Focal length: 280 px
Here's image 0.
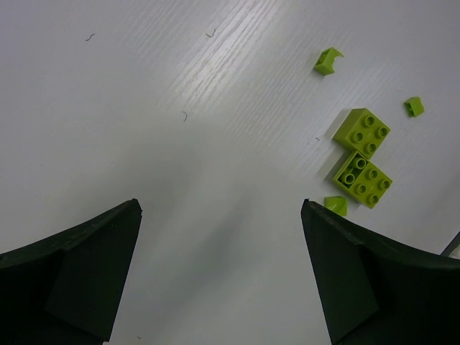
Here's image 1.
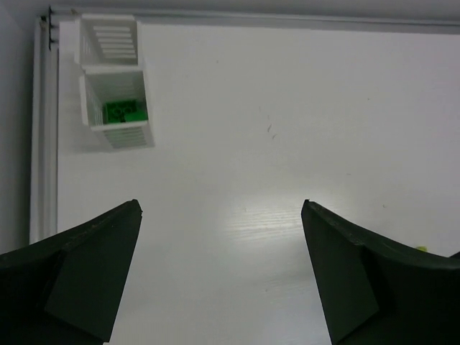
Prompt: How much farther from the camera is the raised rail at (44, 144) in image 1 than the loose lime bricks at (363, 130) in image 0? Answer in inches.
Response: 8.0 inches

